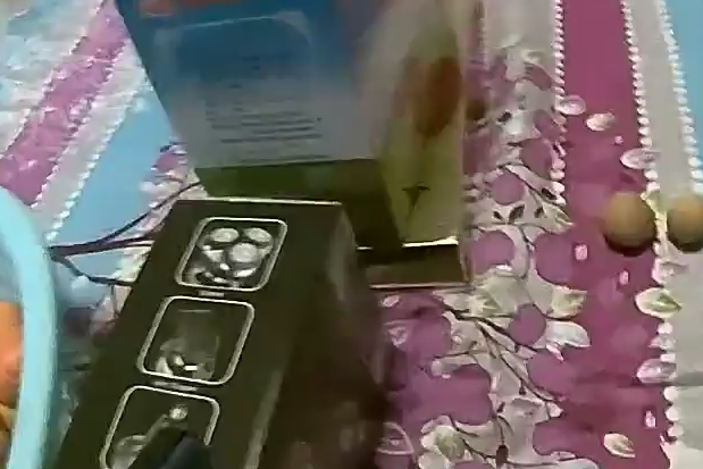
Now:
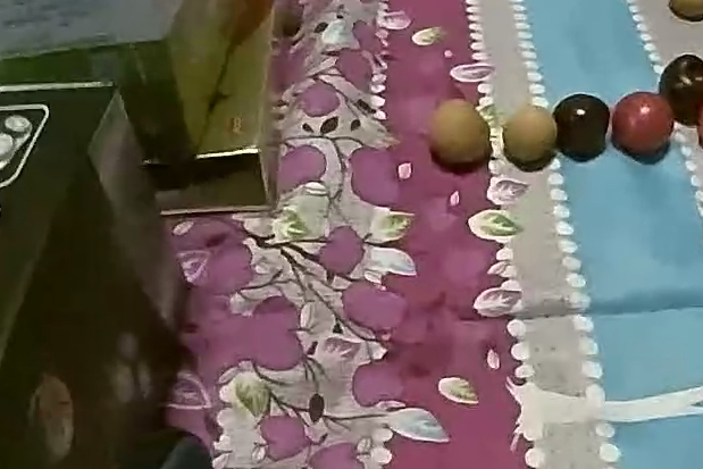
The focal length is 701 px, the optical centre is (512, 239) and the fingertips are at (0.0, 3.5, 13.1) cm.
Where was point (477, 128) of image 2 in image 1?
[644, 215]
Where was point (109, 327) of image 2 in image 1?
[338, 398]
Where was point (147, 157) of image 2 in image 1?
[361, 246]
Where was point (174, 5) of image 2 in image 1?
[381, 123]
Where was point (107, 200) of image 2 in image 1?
[338, 299]
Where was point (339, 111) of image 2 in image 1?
[524, 200]
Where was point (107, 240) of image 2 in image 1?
[338, 332]
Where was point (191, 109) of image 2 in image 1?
[396, 202]
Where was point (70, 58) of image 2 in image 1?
[292, 169]
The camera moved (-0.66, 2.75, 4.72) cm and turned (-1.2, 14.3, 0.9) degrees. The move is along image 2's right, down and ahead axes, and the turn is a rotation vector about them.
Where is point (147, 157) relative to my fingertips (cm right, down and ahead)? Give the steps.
Same point in image 1: (361, 246)
Lens distortion: too large to triangulate
Estimated depth: about 22.6 cm
Right of the camera: about -13.1 cm
Down from the camera: about -3.0 cm
From the fingertips = (right, down, depth) - fingertips = (-13.1, -3.0, 22.6) - (0.0, 3.5, 13.1) = (-13.1, -6.5, 9.5) cm
Between the fingers? no
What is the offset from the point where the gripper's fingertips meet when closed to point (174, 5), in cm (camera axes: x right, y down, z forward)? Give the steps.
Same point in image 1: (381, 123)
Lens distortion: too large to triangulate
Estimated depth: about 19.7 cm
Right of the camera: about -10.9 cm
Down from the camera: about -7.5 cm
From the fingertips = (right, down, depth) - fingertips = (-10.9, -7.5, 19.7) - (0.0, 3.5, 13.1) = (-10.9, -11.0, 6.6) cm
Between the fingers? no
